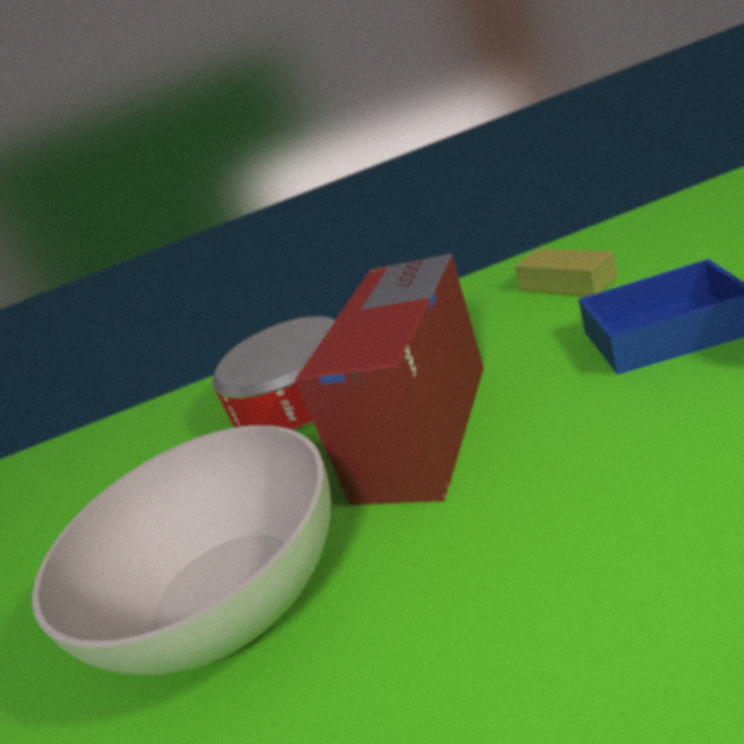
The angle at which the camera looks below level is 27°.
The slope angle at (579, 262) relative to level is 1°.
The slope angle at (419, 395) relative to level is 90°.
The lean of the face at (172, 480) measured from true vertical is 17°.
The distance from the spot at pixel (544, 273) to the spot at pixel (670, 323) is 5 inches.
